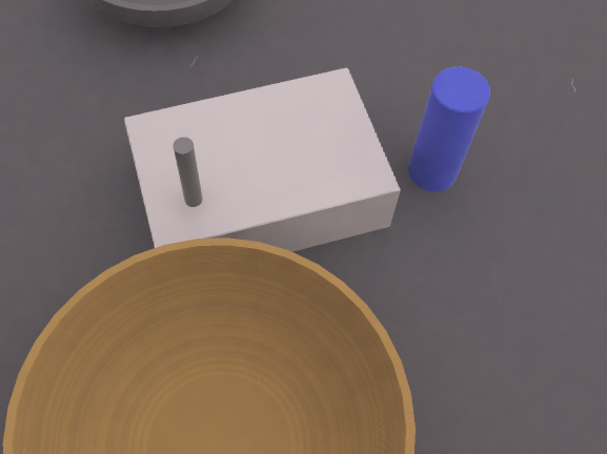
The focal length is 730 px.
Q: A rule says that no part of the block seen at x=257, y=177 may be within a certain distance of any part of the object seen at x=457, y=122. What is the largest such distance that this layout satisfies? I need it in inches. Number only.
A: 0.7
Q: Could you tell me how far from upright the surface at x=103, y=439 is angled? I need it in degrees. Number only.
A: 52
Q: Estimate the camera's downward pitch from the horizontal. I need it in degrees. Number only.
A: 61
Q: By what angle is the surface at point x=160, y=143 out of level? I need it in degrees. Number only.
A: 0
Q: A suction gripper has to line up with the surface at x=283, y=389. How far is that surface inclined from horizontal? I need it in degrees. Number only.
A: 6
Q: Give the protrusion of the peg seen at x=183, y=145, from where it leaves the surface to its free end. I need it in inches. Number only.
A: 1.5
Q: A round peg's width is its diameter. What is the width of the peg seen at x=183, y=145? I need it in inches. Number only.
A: 0.3
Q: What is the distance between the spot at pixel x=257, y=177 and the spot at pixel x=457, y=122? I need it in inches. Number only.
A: 3.2
